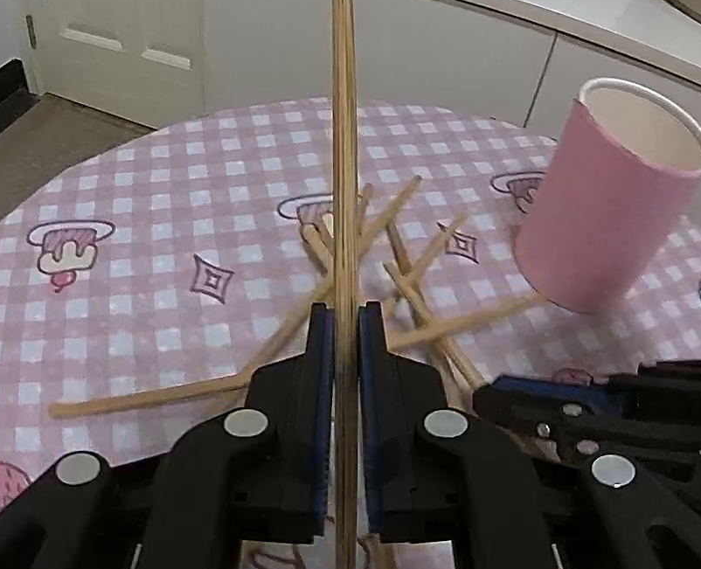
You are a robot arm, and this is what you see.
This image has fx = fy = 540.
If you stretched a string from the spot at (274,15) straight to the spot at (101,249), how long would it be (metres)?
~0.351 metres.
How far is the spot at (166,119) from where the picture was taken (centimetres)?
~136.8 centimetres.
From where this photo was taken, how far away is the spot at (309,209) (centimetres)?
~31.8 centimetres.
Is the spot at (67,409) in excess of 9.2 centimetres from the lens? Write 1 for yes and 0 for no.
1
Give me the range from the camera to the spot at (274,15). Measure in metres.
~0.506 metres.
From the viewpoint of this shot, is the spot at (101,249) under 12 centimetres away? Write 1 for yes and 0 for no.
0
